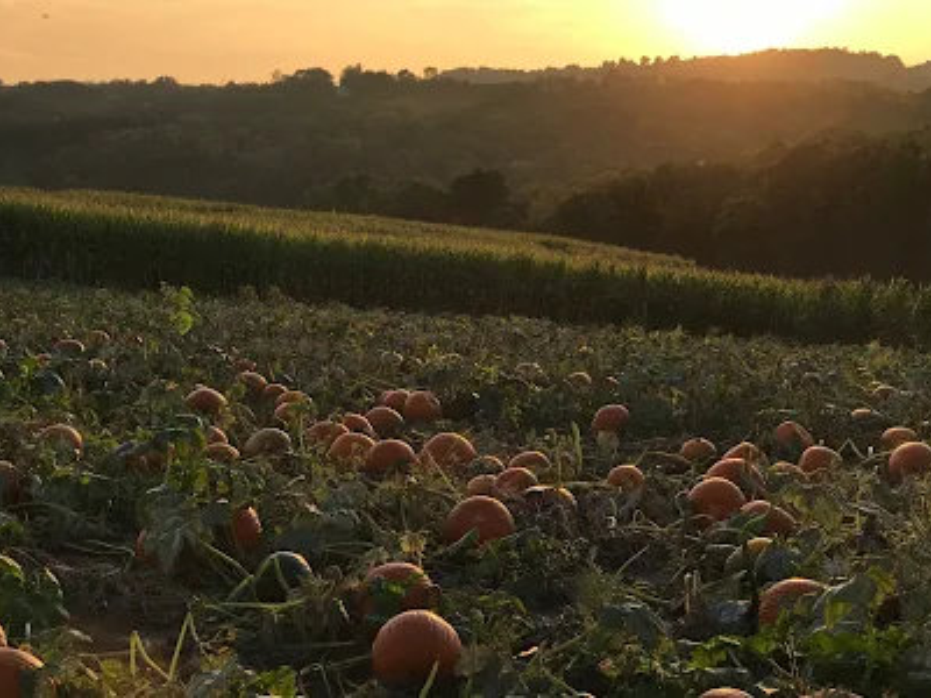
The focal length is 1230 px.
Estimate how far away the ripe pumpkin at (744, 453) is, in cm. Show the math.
Edges: (726, 451), (762, 456)
True size ≈ 14.6 cm
Size in pixels = √((762 − 726)² + (456 − 451)²) = 36 px
Distance = focal length × true size / size in pixels = 1230 × 14.6 / 36 = 498.8 cm
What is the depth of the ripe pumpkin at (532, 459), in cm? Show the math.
Edges: (509, 460), (549, 459)
True size ≈ 15.7 cm
Size in pixels = √((549 − 509)² + (460 − 459)²) = 40 px
Distance = focal length × true size / size in pixels = 1230 × 15.7 / 40 = 482.8 cm
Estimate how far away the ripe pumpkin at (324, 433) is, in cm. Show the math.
Edges: (305, 432), (348, 432)
True size ≈ 18.7 cm
Size in pixels = 348 − 305 = 43 px
Distance = focal length × true size / size in pixels = 1230 × 18.7 / 43 = 534.9 cm
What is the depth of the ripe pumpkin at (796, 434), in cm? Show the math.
Edges: (774, 432), (814, 440)
True size ≈ 19.7 cm
Size in pixels = √((814 − 774)² + (440 − 432)²) = 41 px
Distance = focal length × true size / size in pixels = 1230 × 19.7 / 41 = 591.0 cm
